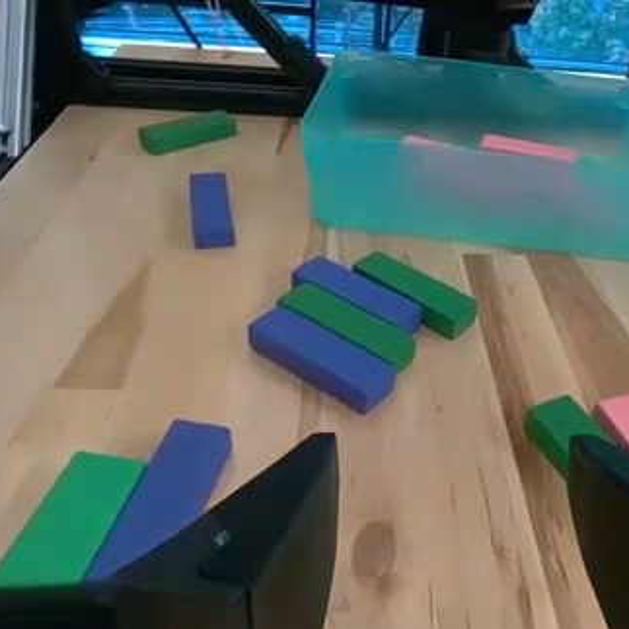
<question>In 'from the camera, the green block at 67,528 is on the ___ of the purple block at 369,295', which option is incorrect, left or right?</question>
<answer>right</answer>
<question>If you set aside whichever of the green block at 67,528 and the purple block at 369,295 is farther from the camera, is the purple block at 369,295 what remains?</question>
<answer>no</answer>
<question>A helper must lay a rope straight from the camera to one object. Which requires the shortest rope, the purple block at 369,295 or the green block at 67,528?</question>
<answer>the green block</answer>
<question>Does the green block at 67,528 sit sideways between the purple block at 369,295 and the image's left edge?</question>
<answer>yes</answer>
